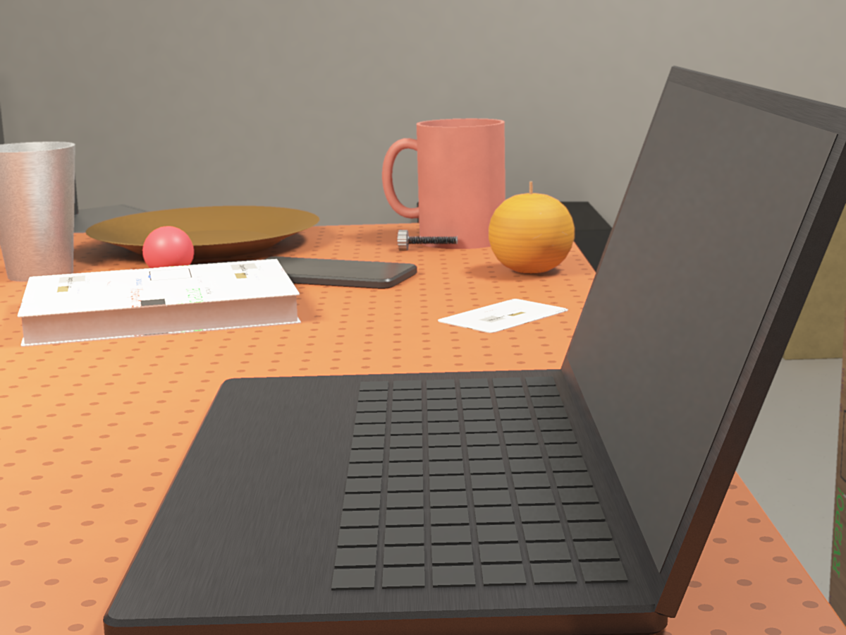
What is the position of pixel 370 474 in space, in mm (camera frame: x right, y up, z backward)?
(-24, -73, -582)

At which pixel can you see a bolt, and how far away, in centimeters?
(421,240), 116.4 centimeters

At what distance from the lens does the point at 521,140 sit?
4049 millimetres

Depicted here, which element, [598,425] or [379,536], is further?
[598,425]

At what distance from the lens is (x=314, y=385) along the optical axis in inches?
28.50

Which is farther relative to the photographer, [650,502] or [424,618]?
[650,502]

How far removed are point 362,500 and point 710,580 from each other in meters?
0.152

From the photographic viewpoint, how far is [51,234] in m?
1.074

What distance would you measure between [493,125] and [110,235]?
1.258 ft

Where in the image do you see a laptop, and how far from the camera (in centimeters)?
(522,453), 60.4 centimeters

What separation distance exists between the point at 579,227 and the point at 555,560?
316.4 cm

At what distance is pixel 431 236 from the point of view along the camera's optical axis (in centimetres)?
118.1

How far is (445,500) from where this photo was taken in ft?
1.803

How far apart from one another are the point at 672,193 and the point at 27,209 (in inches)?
25.21

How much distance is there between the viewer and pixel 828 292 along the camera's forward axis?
3.916 meters

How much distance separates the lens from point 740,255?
479 mm

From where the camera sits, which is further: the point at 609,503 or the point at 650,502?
the point at 609,503

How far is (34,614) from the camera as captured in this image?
48.4cm

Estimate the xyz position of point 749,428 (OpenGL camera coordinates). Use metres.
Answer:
(0.113, -0.038, -0.434)
